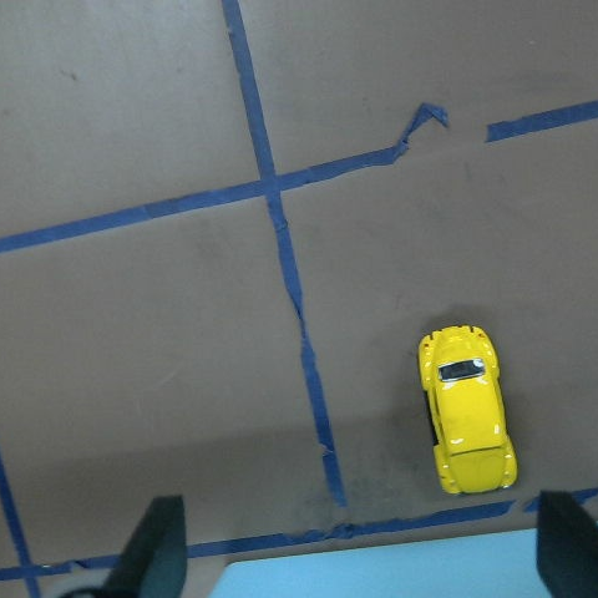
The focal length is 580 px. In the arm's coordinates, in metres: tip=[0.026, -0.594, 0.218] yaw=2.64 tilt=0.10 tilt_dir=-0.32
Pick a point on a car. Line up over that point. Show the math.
Car: at (475, 454)
Going straight down, the gripper lands at: (368, 352)
Gap right in the picture: about 0.062 m
Gap up in the picture: about -0.053 m
Picture right, in the arm's axes = (cos(yaw), sin(yaw)) = (cos(2.64), sin(2.64)) = (-0.877, 0.481)
Picture up, in the arm's axes = (-sin(yaw), cos(yaw)) = (-0.481, -0.877)
Move = gap right * picture right + gap up * picture up = 0.062 * (-0.877, 0.481) + (-0.053) * (-0.481, -0.877) = (-0.029, 0.076) m
Goal = tip + move = (0.026, -0.594) + (-0.029, 0.076) = (-0.003, -0.518) m
Distance to move = sqrt((-0.029)^2 + 0.076^2) = 0.081 m
Lined up to begin with (within 0.02 m)? 0.081 >= 0.02, so no
